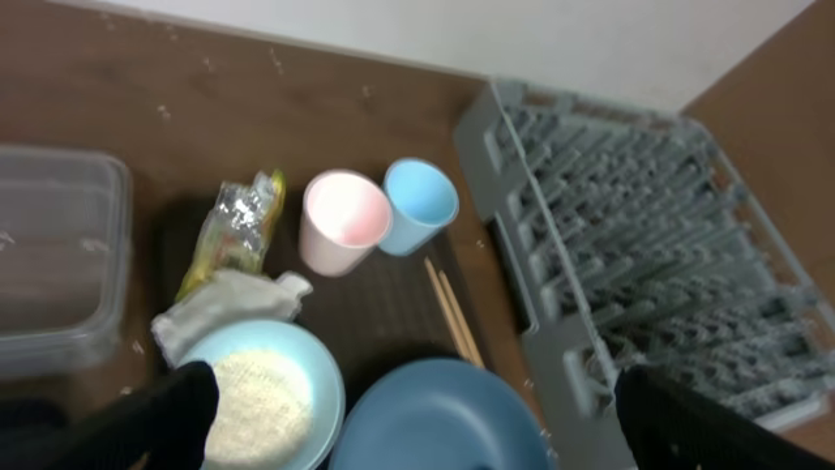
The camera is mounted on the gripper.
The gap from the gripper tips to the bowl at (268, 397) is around 28.0 cm.
